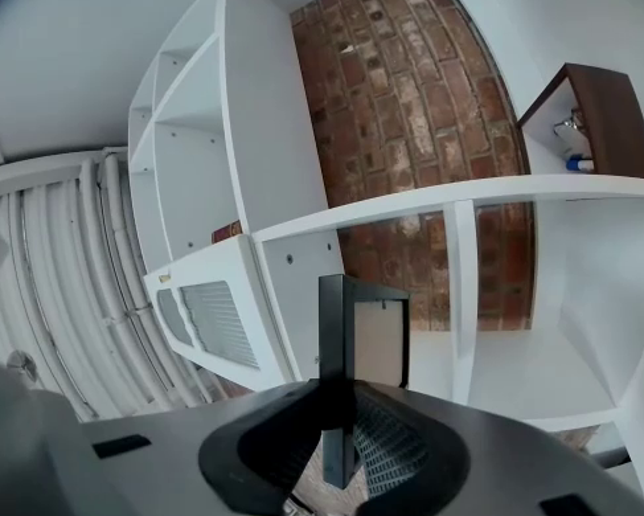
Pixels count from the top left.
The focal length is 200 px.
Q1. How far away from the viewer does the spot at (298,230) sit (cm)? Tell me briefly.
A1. The spot at (298,230) sits 23.4 centimetres from the camera.

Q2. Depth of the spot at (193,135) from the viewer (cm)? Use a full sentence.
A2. From the viewpoint of this photo, the spot at (193,135) is 50.5 centimetres away.

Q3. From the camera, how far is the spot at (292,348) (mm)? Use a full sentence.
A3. The range from the camera to the spot at (292,348) is 288 millimetres.

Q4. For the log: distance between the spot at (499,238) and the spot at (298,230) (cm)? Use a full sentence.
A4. In the real scene, the spot at (499,238) and the spot at (298,230) are separated by 42.9 centimetres, point to point.

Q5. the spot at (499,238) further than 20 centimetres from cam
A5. yes

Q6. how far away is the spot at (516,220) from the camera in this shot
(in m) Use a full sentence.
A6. The spot at (516,220) lies at roughly 0.321 metres from the camera.

